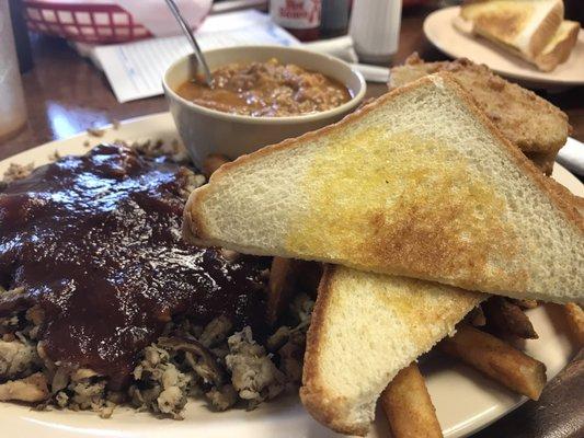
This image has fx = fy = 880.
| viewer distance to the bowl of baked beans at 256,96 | 48.5 centimetres |
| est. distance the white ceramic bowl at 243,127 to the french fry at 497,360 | 18.2 centimetres |
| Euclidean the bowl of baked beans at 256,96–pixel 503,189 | 16.7 centimetres |
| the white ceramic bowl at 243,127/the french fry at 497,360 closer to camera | the french fry |
